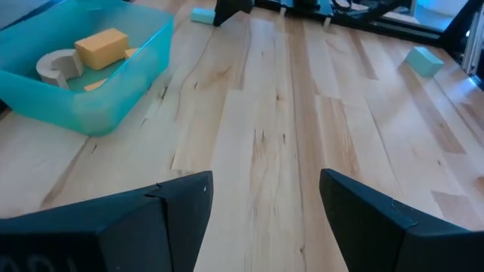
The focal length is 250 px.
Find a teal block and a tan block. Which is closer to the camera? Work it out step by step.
Teal block: at (426, 63), depth ~ 47.9 cm
Tan block: at (101, 48), depth ~ 31.3 cm
Depths: 31.3 < 47.9
Answer: tan block
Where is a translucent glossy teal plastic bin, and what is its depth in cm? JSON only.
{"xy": [89, 112], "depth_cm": 22.6}
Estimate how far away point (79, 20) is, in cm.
32.9
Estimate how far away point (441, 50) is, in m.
0.597
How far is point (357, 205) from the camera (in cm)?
7.7
